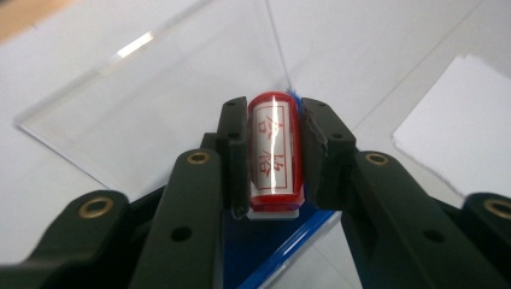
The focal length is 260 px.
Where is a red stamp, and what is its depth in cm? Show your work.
Position in the image: (275, 149)
Edges: (275, 92), (275, 218)
Size in the image = 218 − 92 = 126 px
Actual size ≈ 5.3 cm
Depth = focal length × actual size ÷ size in the image = 260 × 5.3 ÷ 126 = 10.9 cm
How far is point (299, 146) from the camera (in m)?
0.11
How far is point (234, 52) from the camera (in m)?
0.23
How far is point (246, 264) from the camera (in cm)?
15.3
